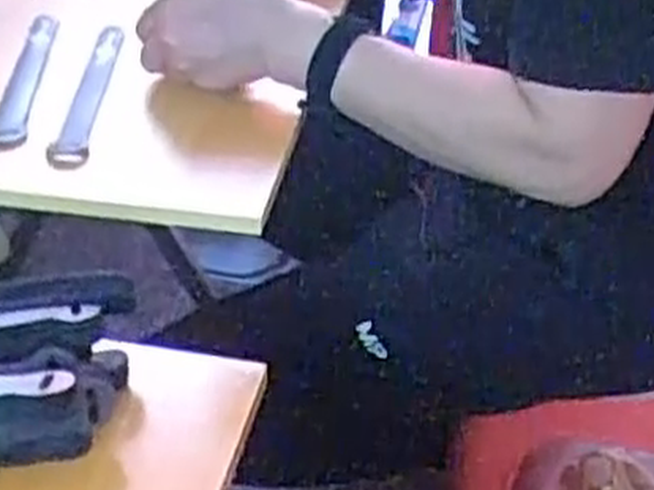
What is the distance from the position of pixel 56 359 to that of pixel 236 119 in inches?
11.70

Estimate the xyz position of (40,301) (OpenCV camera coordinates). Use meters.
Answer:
(-0.148, 0.029, 0.565)

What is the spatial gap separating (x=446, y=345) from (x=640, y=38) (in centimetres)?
28.3

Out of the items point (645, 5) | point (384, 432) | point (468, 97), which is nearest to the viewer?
point (468, 97)

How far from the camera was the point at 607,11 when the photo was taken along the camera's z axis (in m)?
0.771

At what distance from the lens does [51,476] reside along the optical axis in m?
0.586

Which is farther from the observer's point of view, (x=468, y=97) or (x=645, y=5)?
(x=645, y=5)

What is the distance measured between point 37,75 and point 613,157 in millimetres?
406

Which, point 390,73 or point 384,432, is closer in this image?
point 390,73

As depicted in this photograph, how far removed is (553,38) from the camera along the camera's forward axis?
2.614 feet

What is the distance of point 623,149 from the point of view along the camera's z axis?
2.267ft

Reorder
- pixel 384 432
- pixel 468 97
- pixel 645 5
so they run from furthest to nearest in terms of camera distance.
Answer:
pixel 384 432, pixel 645 5, pixel 468 97

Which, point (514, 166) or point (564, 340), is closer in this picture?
point (514, 166)

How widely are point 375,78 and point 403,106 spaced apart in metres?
0.027

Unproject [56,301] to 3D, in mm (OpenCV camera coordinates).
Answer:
(-141, 29, 567)

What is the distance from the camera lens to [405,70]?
0.697 metres

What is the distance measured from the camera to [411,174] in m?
0.724

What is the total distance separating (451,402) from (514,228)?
7.43 inches

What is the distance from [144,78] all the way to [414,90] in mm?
204

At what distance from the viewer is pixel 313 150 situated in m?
0.728

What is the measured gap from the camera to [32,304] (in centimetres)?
56.2

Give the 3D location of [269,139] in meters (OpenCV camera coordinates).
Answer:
(-0.043, -0.079, 0.798)

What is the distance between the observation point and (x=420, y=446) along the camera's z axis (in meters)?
0.897
